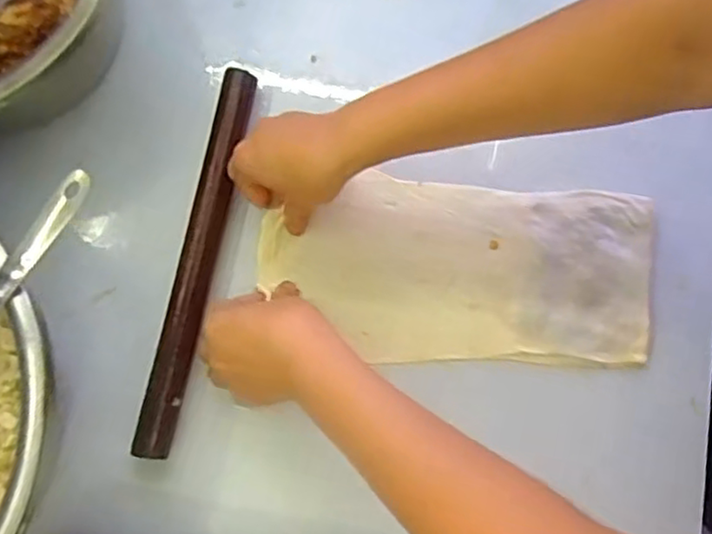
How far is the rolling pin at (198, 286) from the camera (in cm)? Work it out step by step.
Edge pixels: (245, 70), (148, 459)
Real span ≈ 30.8 cm
Span in the image = √((245 - 148)² + (459 - 70)²) = 401 px
Focal length ≈ 640 px
Depth = focal length × real span / span in the image = 640 × 30.8 / 401 = 49.2 cm
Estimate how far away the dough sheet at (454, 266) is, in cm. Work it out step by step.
Edge pixels: (255, 261), (649, 279)
Real span ≈ 31.8 cm
Span in the image = √((649 - 255)² + (279 - 261)²) = 394 px
Depth = focal length × real span / span in the image = 640 × 31.8 / 394 = 51.7 cm
